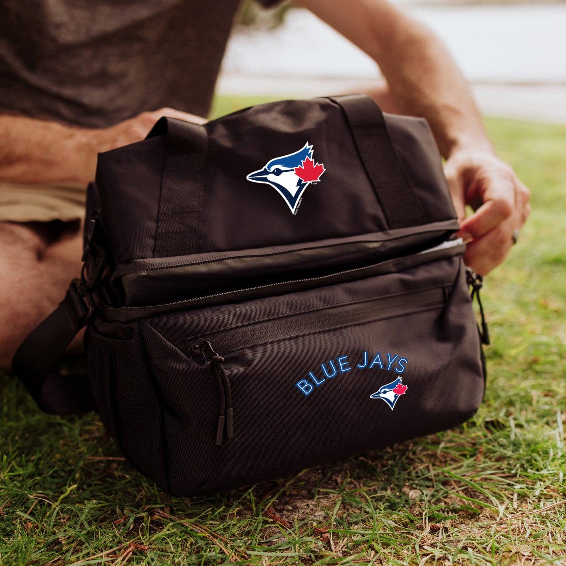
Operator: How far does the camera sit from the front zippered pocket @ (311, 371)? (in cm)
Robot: About 58.8 centimeters
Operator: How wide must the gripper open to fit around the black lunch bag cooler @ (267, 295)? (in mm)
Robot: About 285 millimeters
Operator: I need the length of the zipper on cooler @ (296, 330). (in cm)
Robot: About 19.2 centimeters
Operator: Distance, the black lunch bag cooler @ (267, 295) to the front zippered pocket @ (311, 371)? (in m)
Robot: About 0.070 meters
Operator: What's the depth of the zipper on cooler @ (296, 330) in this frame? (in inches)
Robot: About 23.5 inches
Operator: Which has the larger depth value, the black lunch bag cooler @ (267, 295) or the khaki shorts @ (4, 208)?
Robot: The khaki shorts
